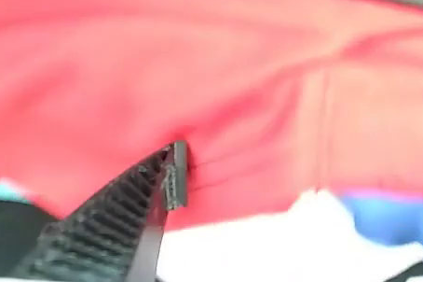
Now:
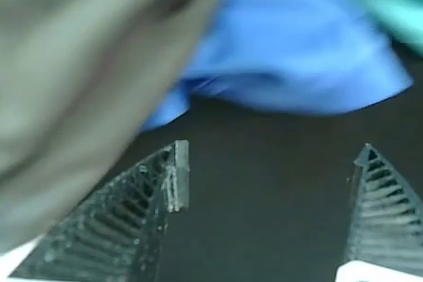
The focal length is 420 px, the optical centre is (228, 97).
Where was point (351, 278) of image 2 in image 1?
on the gripper
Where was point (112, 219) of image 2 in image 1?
on the gripper
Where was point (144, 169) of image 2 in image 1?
on the gripper
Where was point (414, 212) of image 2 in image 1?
on the gripper
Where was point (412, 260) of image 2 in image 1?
on the gripper
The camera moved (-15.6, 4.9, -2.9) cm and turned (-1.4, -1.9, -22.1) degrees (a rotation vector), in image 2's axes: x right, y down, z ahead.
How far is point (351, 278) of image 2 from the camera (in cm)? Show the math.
Same point in image 1: it moves with the camera, so can't triangulate
Estimated depth ≈ 7.7 cm
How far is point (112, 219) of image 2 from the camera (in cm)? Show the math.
Same point in image 1: it moves with the camera, so can't triangulate
Estimated depth ≈ 9.6 cm
